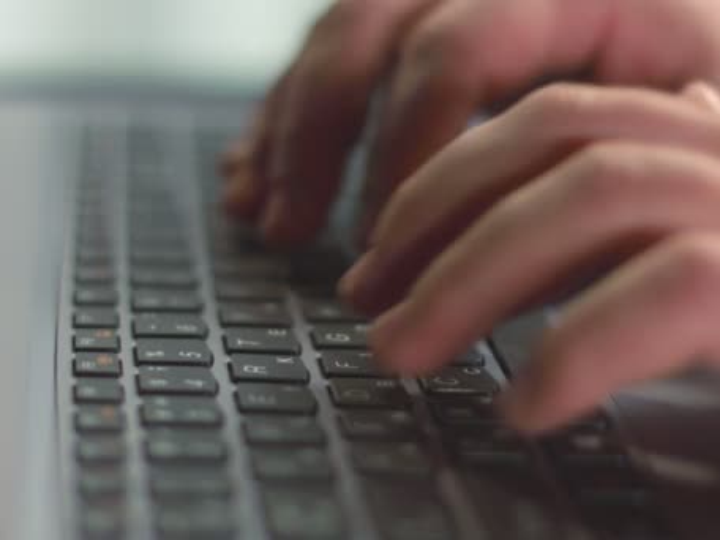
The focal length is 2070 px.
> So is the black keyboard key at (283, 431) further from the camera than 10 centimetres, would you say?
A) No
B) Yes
B
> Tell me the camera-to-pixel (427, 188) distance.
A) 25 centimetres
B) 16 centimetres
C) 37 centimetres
C
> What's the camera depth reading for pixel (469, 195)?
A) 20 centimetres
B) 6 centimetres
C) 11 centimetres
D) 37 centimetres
D
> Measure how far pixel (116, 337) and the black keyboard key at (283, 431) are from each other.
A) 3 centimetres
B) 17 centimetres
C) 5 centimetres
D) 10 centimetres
C
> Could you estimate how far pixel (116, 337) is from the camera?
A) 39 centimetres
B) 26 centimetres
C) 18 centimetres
A
